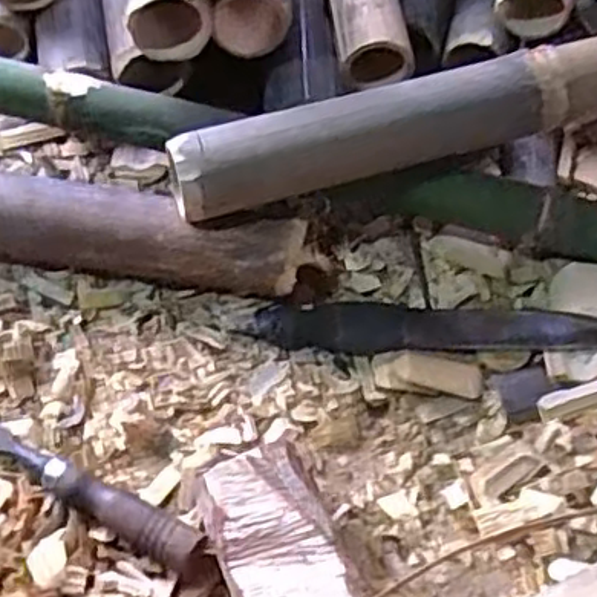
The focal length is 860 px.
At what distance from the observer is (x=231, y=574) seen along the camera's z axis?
0.50 m

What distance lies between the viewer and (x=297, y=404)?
23.35 inches

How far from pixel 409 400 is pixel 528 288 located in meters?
0.13

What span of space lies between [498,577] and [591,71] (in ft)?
1.13

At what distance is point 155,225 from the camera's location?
1.913ft

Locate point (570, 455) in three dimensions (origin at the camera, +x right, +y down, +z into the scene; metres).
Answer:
(0.180, 0.104, 0.588)

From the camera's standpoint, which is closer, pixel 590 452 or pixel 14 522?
pixel 14 522

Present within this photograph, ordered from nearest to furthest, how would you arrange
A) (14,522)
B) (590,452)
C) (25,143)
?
(14,522), (590,452), (25,143)

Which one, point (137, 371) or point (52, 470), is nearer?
point (52, 470)

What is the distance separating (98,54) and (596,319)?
0.42 meters

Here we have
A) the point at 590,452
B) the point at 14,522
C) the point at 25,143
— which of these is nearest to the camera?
the point at 14,522

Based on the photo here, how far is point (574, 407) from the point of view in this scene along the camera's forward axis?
601 mm

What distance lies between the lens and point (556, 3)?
0.68 m

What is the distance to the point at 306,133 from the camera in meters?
0.55

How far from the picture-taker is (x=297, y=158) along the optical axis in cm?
55.7

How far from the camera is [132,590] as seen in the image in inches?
20.16

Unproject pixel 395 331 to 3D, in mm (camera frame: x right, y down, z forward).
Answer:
(68, 23, 616)

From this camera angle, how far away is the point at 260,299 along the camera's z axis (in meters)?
0.62

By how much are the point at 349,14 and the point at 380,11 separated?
0.079 ft

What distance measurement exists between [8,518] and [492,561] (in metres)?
0.30

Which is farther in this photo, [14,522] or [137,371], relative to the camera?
[137,371]

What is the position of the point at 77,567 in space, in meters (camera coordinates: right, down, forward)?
(-0.133, 0.161, 0.519)

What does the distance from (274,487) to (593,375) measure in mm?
248
